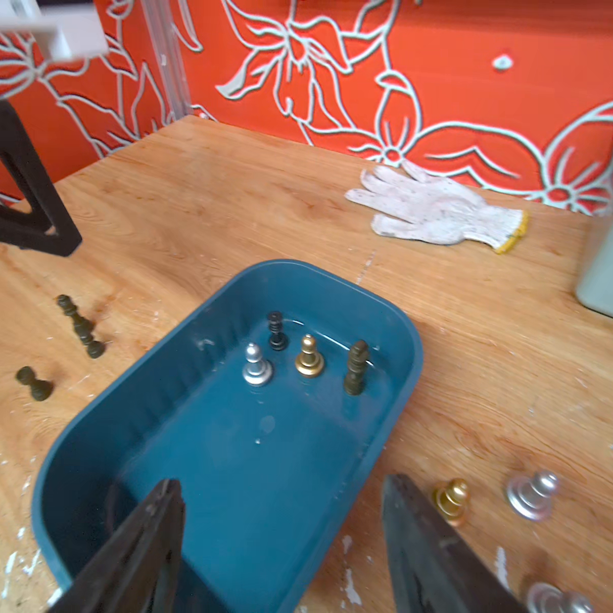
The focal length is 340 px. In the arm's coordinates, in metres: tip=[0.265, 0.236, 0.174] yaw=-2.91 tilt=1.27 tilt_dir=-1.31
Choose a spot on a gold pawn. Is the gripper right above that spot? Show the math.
Gold pawn: pixel (311, 358)
Spot straight below the gripper: (297, 570)
Offset right in the picture ≈ 0.013 m
Offset up in the picture ≈ 0.149 m
Picture right, in the arm's axes = (cos(yaw), sin(yaw)) = (cos(-2.91), sin(-2.91)) = (-0.973, -0.230)
Picture up, in the arm's axes = (-sin(yaw), cos(yaw)) = (0.230, -0.973)
Move = offset right × picture right + offset up × picture up = 0.013 × (-0.973, -0.230) + 0.149 × (0.230, -0.973) = (0.022, -0.148) m
Goal = tip + move = (0.265, 0.236) + (0.022, -0.148) = (0.287, 0.088) m
Distance to move = √(0.022² + (-0.148)²) = 0.150 m
Lined up (within 0.02 m)? 0.150 ≥ 0.02, so no
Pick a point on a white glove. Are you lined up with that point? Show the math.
White glove: pixel (444, 213)
Spot straight below the gripper: (297, 570)
Offset right in the picture ≈ 0.189 m
Offset up in the picture ≈ 0.348 m
Picture right, in the arm's axes = (cos(yaw), sin(yaw)) = (cos(-2.91), sin(-2.91)) = (-0.973, -0.230)
Picture up, in the arm's axes = (-sin(yaw), cos(yaw)) = (0.230, -0.973)
Move = offset right × picture right + offset up × picture up = 0.189 × (-0.973, -0.230) + 0.348 × (0.230, -0.973) = (-0.104, -0.382) m
Goal = tip + move = (0.265, 0.236) + (-0.104, -0.382) = (0.161, -0.146) m
Distance to move = √((-0.104)² + (-0.382)²) = 0.396 m
Lined up (within 0.02 m)? 0.396 ≥ 0.02, so no
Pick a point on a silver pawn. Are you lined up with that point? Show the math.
Silver pawn: pixel (529, 492)
Spot straight below the gripper: (297, 570)
Offset right in the picture ≈ 0.146 m
Offset up in the picture ≈ 0.046 m
Picture right, in the arm's axes = (cos(yaw), sin(yaw)) = (cos(-2.91), sin(-2.91)) = (-0.973, -0.230)
Picture up, in the arm's axes = (-sin(yaw), cos(yaw)) = (0.230, -0.973)
Move = offset right × picture right + offset up × picture up = 0.146 × (-0.973, -0.230) + 0.046 × (0.230, -0.973) = (-0.131, -0.078) m
Goal = tip + move = (0.265, 0.236) + (-0.131, -0.078) = (0.134, 0.158) m
Distance to move = √((-0.131)² + (-0.078)²) = 0.152 m
Lined up (within 0.02 m)? 0.152 ≥ 0.02, so no
